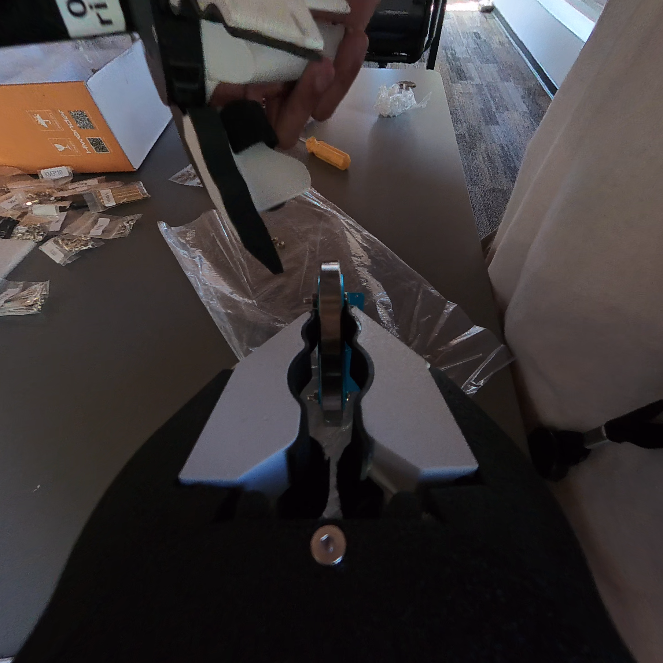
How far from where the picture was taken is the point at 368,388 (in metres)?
0.089

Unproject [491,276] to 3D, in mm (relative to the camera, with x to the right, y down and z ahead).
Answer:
(142, -48, 262)

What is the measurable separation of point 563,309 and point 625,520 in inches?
4.48

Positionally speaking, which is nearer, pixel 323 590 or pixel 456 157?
pixel 323 590

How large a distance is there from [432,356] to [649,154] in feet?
0.489

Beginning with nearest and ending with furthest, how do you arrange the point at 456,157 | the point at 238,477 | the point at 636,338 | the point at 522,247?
the point at 238,477 < the point at 636,338 < the point at 522,247 < the point at 456,157

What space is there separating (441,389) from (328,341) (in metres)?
0.056

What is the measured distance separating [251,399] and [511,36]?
474.1 centimetres

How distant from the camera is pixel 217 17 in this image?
97 millimetres

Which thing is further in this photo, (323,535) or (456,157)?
(456,157)

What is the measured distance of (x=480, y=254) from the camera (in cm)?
28.3

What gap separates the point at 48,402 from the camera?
207 millimetres

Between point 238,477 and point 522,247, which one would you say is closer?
point 238,477

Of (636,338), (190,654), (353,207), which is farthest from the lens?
(353,207)

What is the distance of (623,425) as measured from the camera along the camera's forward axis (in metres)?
0.140

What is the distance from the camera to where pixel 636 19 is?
0.456ft

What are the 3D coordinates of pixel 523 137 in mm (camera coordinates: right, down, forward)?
(1286, -1295, 1998)

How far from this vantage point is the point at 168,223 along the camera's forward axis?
1.035 feet

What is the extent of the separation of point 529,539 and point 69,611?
0.077 m

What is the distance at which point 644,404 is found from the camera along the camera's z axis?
138 mm

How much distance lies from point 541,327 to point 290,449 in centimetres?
20.0

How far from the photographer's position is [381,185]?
349 millimetres

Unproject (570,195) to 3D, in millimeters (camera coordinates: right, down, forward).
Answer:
(141, -80, 175)
